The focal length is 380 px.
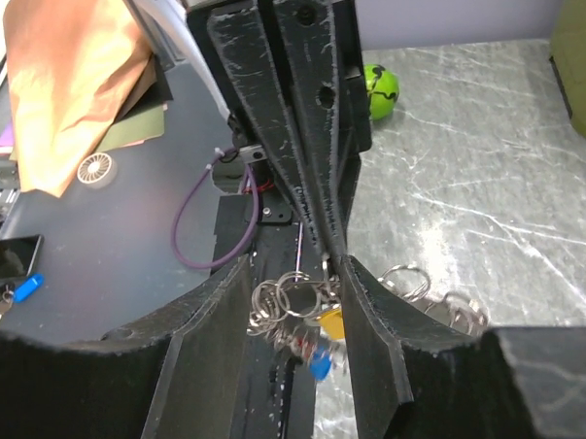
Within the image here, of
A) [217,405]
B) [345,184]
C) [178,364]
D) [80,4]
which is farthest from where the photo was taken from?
[80,4]

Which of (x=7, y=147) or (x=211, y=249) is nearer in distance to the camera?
(x=211, y=249)

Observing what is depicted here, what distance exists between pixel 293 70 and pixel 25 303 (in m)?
0.59

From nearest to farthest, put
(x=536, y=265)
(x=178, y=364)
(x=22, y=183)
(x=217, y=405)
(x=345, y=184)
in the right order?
(x=178, y=364), (x=217, y=405), (x=345, y=184), (x=536, y=265), (x=22, y=183)

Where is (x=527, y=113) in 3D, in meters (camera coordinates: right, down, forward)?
(0.355, -0.162, 0.560)

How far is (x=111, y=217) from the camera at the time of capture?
0.61 meters

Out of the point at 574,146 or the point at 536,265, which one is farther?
the point at 574,146

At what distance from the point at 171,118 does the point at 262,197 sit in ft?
0.85

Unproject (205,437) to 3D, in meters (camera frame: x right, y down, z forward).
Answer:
(-0.020, 0.050, 0.088)

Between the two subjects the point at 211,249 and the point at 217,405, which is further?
the point at 211,249

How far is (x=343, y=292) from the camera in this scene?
139 mm

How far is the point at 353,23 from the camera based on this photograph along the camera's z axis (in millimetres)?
182

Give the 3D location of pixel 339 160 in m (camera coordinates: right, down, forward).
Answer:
(0.023, -0.029, 0.186)

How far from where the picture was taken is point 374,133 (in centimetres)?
59.7

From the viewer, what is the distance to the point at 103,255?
22.84 inches

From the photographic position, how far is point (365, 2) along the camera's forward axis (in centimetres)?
64.3

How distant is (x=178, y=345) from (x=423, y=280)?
44.9 centimetres

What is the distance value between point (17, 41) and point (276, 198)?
0.61 metres

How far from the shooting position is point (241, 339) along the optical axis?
129 mm

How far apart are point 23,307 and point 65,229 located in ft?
0.41

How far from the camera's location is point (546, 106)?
22.01 inches

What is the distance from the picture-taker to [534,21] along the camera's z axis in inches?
25.13

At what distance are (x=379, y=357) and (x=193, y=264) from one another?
496 mm
